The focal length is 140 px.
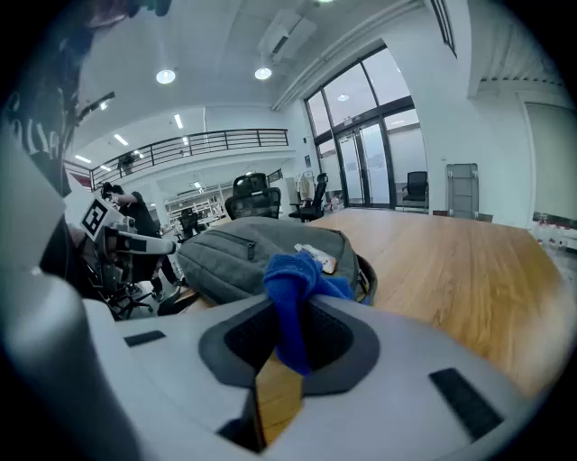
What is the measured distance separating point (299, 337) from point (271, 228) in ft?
0.744

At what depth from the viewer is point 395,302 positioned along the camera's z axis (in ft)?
0.581

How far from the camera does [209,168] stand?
452.5 cm

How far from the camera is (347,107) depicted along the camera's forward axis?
317.2cm

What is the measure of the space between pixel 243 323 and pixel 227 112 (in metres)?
6.560

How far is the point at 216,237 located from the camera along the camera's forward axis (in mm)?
262

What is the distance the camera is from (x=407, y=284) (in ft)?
0.662

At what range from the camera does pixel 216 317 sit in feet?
0.206

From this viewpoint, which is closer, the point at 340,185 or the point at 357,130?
the point at 357,130

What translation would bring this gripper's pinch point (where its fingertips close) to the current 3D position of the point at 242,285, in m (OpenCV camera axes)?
(-0.055, 0.028, 0.063)

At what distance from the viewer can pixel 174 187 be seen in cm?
426.7

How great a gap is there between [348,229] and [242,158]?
16.980 ft

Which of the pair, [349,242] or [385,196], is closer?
[349,242]

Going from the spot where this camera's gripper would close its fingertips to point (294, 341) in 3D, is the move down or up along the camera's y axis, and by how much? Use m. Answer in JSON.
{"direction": "down", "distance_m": 0.031}

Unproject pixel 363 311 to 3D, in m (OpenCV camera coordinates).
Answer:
(0.043, 0.050, 0.066)

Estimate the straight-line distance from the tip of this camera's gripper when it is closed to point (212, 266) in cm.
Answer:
16.3

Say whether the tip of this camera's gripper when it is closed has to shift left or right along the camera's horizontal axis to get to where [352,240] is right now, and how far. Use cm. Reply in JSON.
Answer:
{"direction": "right", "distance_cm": 22.1}

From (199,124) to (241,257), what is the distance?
20.961 ft

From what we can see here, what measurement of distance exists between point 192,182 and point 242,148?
2385 millimetres

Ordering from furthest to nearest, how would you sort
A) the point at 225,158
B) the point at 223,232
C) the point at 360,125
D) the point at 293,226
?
the point at 225,158, the point at 360,125, the point at 293,226, the point at 223,232

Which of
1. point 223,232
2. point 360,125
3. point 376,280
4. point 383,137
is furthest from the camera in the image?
point 360,125

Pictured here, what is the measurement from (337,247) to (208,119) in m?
6.277

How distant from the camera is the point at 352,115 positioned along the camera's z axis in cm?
315.6

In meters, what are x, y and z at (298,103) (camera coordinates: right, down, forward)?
(0.381, -4.765, 4.264)

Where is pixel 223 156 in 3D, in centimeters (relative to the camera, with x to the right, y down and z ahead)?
(-228.8, -242.0, 416.3)

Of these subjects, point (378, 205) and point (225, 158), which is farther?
point (225, 158)

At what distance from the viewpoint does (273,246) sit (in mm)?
235
